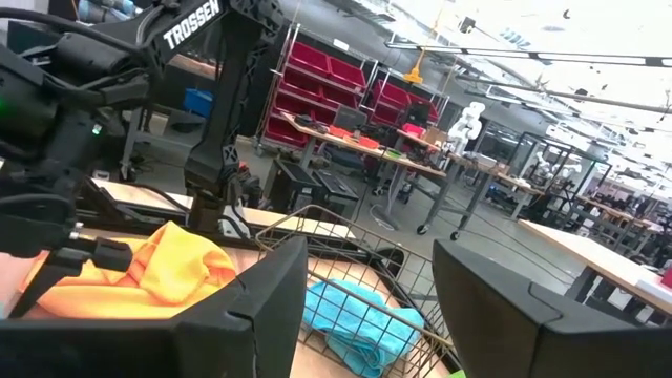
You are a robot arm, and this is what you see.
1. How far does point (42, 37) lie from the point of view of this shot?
190.3 cm
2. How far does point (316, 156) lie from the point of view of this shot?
350.2 cm
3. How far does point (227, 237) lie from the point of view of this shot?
61.0 cm
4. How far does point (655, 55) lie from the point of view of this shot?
345.6 cm
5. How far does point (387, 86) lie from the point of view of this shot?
444.0 cm
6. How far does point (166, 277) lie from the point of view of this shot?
44.1 cm
